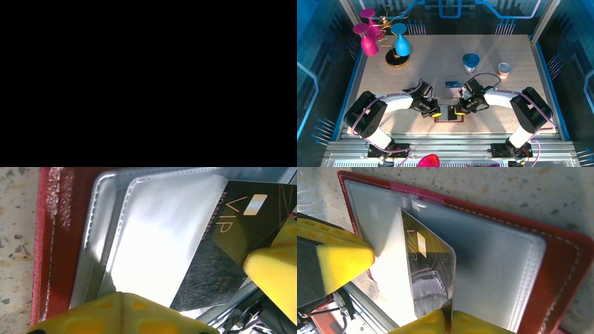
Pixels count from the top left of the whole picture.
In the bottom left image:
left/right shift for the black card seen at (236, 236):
Right: 5.7 centimetres.
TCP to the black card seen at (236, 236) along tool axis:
3.7 centimetres.
